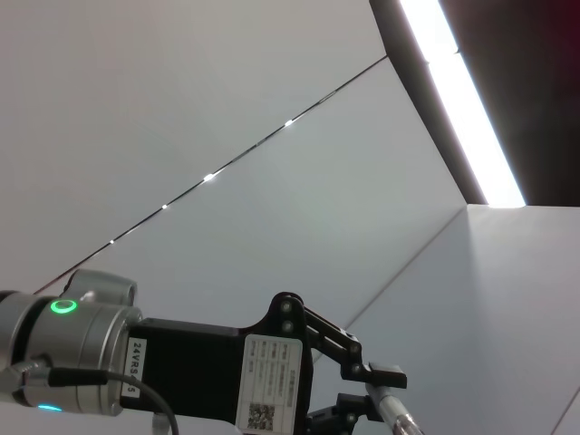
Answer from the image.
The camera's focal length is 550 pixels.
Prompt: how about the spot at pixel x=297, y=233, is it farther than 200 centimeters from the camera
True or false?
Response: False

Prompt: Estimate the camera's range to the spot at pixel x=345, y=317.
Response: 98 centimeters

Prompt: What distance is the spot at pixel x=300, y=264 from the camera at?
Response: 94 centimeters

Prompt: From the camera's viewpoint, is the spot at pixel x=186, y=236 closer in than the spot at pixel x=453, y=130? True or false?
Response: True

